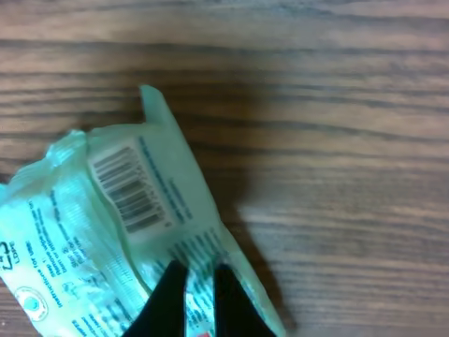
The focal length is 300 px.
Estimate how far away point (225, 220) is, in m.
0.114
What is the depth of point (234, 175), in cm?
10.9
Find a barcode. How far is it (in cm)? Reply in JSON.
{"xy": [121, 173], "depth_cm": 8.8}
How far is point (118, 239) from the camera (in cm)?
9.1
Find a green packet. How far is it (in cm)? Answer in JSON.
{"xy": [102, 212], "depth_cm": 9.0}
